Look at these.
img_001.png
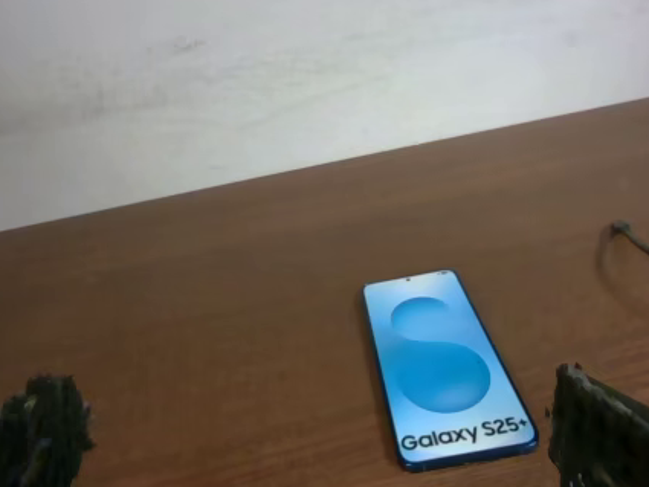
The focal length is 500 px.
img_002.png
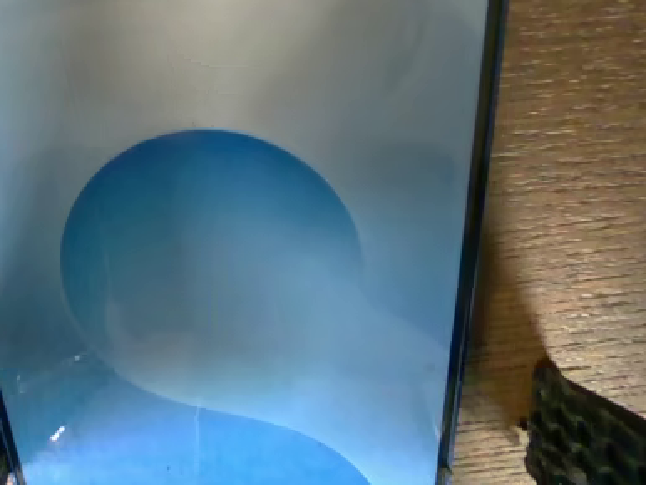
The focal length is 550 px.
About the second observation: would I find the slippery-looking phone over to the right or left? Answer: left
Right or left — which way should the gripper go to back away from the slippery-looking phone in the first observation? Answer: left
